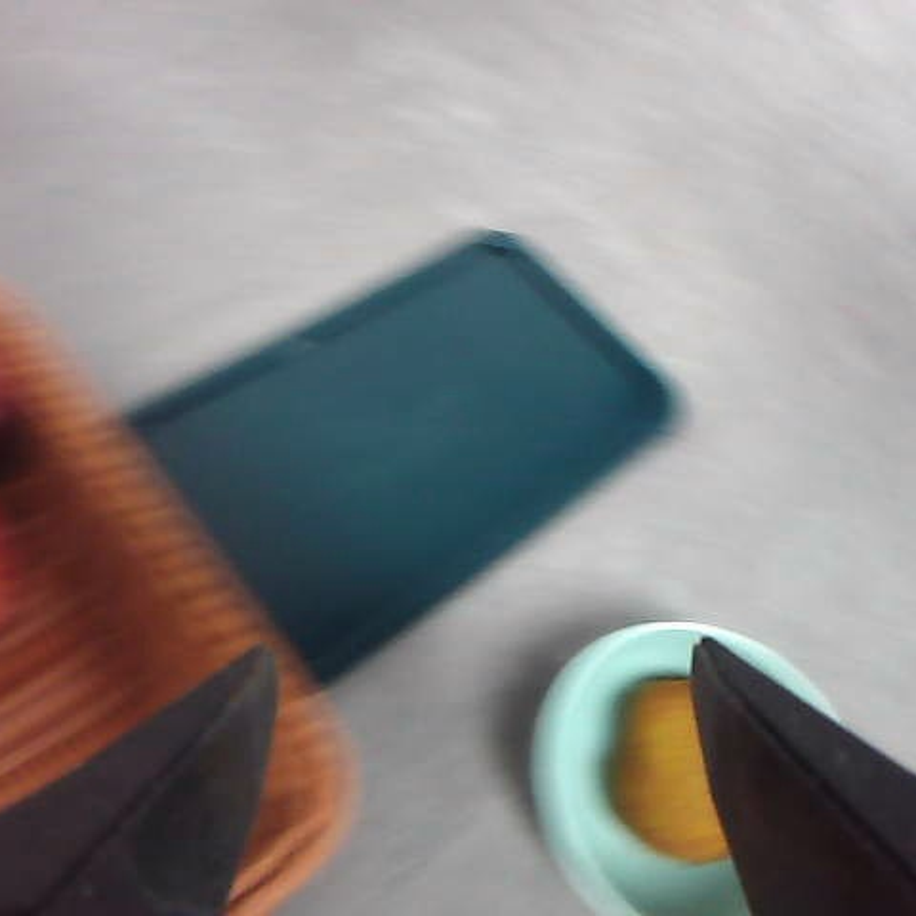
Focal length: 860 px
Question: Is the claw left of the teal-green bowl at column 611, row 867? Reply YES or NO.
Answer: YES

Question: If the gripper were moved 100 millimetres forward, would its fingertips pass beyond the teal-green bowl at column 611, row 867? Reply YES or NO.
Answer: NO

